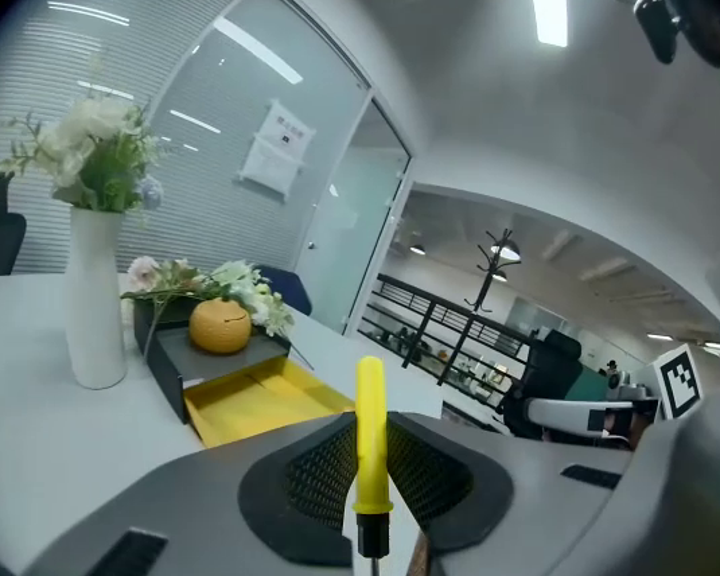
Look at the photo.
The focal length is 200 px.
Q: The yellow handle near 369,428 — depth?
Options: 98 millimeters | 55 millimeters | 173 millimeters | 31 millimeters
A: 98 millimeters
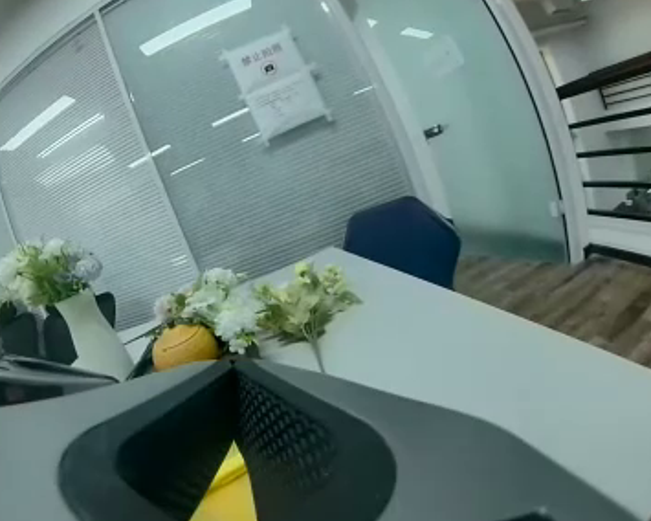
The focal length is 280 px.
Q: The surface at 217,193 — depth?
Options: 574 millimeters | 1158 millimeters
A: 1158 millimeters
